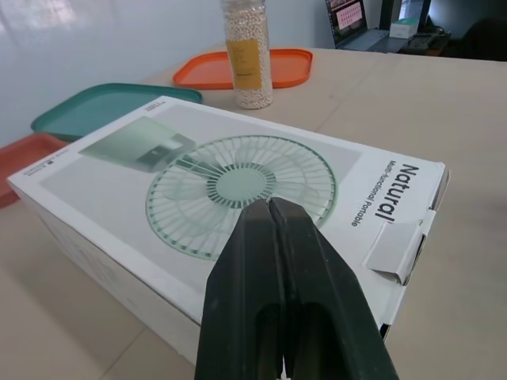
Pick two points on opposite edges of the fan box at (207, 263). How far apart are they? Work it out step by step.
Actual size ≈ 16.9 cm
Endpoints: (185, 356), (244, 115)
Size in the image = √((244 - 185)² + (356 - 115)²) = 248 px
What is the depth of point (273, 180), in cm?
18.0
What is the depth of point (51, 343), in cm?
20.6
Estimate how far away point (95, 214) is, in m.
0.169
